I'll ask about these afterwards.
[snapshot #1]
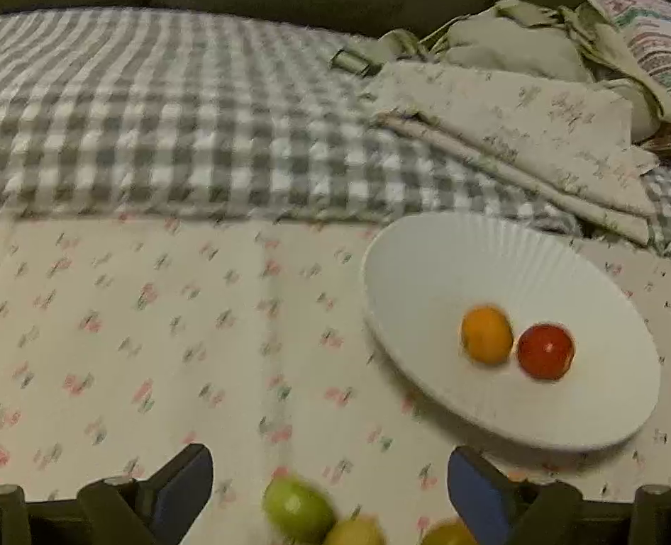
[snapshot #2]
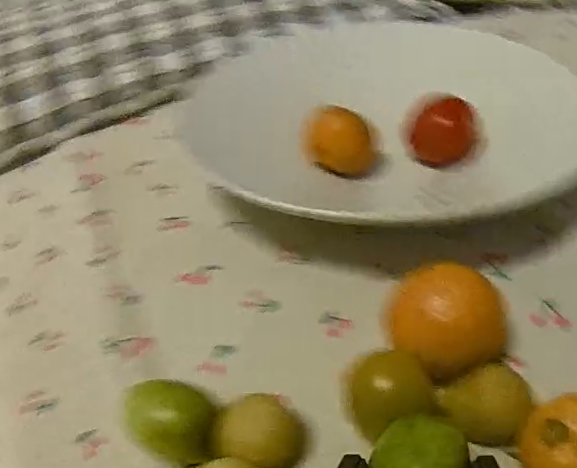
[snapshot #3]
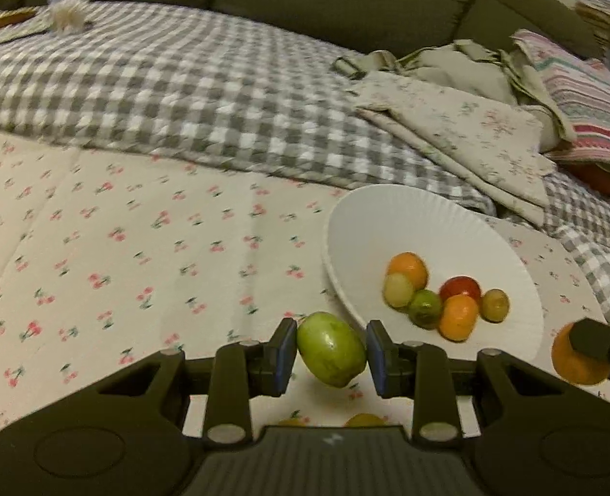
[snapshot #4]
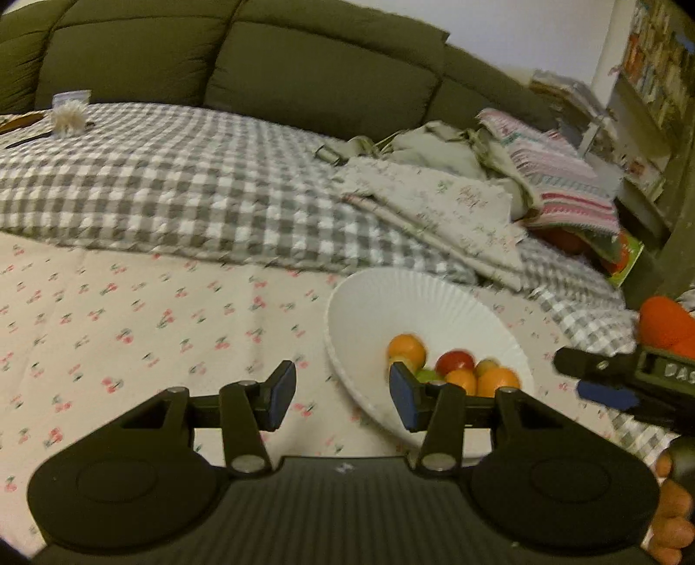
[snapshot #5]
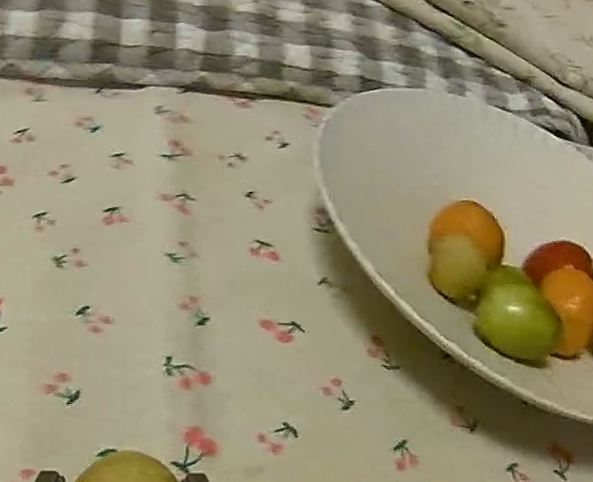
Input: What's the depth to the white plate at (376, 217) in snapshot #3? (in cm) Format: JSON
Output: {"result_cm": 32.7}
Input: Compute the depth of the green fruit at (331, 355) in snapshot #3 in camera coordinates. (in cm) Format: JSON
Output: {"result_cm": 13.8}
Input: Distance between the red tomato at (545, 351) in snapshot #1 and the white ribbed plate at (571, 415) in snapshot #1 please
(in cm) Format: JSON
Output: {"result_cm": 4.8}
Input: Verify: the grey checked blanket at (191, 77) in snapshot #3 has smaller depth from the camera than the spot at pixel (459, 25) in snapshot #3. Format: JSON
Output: {"result": true}
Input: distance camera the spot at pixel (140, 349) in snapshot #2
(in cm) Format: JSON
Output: {"result_cm": 23.9}
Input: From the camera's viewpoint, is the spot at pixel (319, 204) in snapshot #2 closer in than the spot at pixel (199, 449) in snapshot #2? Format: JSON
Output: {"result": false}
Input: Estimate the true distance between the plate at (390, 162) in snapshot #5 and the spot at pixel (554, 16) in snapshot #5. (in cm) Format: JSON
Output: {"result_cm": 31.7}
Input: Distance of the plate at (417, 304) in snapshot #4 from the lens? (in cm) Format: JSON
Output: {"result_cm": 34.0}
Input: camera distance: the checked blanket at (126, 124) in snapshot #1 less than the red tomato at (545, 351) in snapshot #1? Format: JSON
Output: {"result": false}
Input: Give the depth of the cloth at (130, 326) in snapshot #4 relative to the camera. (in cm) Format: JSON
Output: {"result_cm": 23.3}
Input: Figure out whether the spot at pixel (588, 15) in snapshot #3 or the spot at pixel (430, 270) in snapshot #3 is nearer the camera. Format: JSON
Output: {"result": "spot at pixel (430, 270) in snapshot #3"}
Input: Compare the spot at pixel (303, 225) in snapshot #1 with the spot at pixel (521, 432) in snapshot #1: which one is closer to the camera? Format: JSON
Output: {"result": "spot at pixel (521, 432) in snapshot #1"}
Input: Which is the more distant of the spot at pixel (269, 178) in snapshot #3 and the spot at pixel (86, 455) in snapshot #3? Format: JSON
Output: {"result": "spot at pixel (269, 178) in snapshot #3"}
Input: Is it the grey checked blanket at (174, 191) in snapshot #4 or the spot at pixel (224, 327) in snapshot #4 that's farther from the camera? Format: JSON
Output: {"result": "grey checked blanket at (174, 191) in snapshot #4"}
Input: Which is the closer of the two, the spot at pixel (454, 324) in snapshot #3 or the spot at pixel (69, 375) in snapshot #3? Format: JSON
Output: {"result": "spot at pixel (69, 375) in snapshot #3"}
